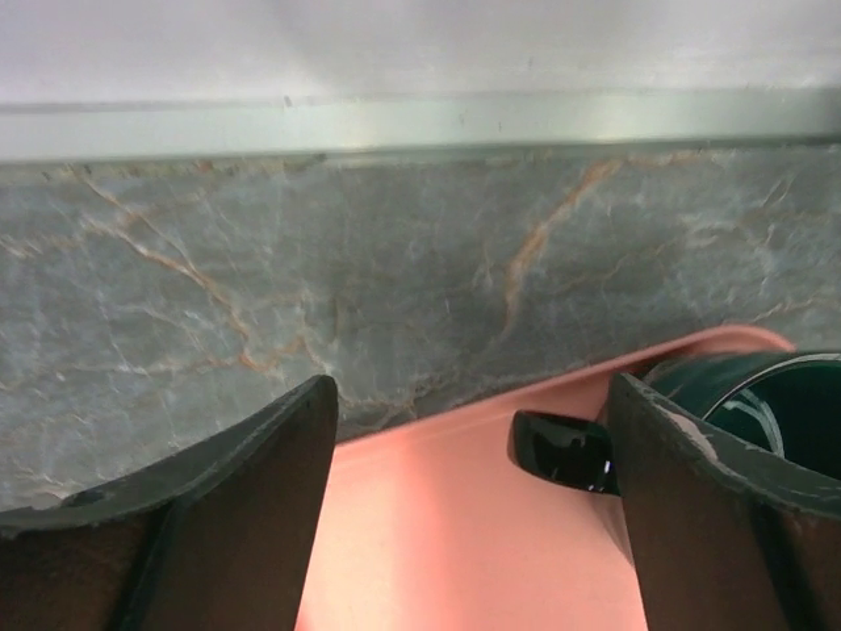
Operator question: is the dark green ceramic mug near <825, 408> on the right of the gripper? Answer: yes
